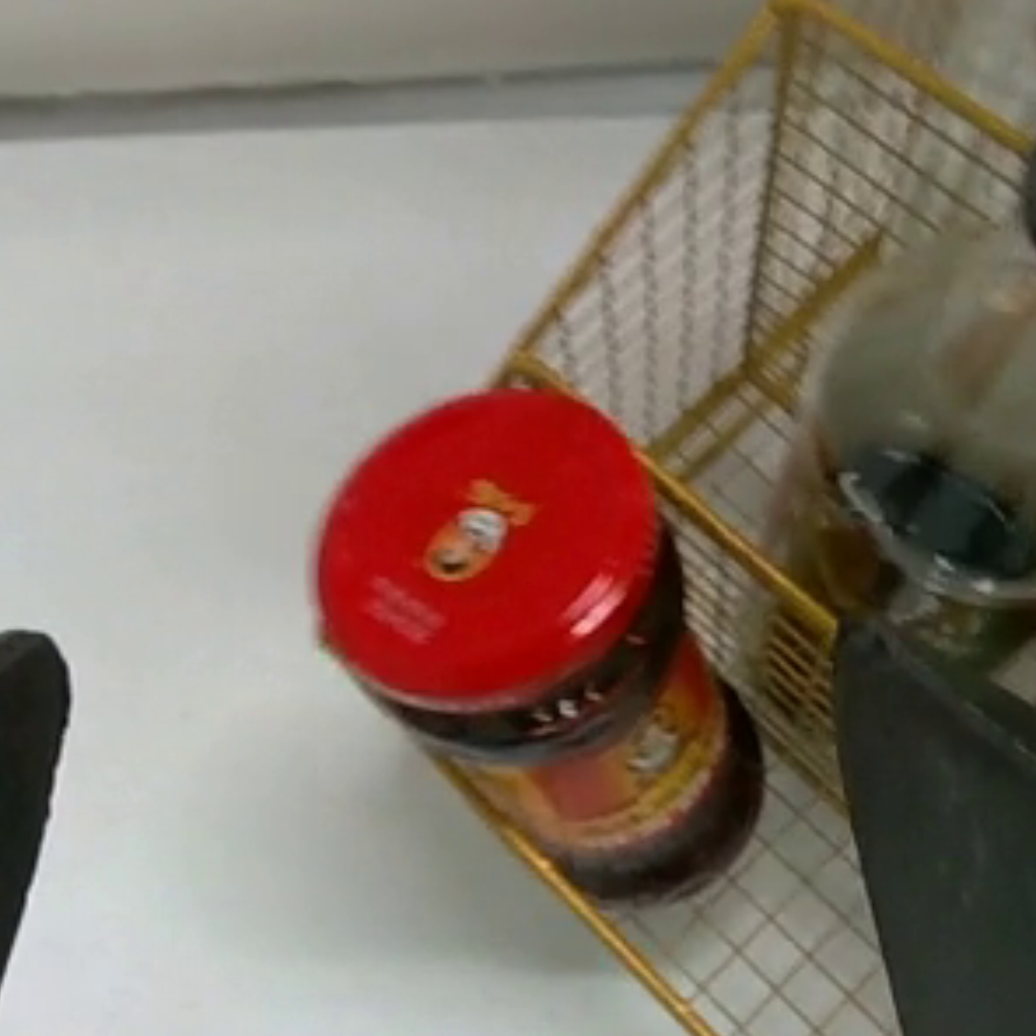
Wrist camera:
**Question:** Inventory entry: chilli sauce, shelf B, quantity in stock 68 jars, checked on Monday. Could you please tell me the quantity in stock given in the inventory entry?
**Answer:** 68 jars

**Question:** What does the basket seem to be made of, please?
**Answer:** Gold-coloured metal wire

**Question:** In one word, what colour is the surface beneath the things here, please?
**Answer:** White

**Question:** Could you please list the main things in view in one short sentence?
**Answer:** A jar with a red lid, a gold wire basket, a blurry clear container and two dark gripper fingers.

**Question:** Tell me if the red-lid jar @ column 516, row 624 would slide into a 3 in opening without touching the sides. (yes/no)
**Answer:** Yes

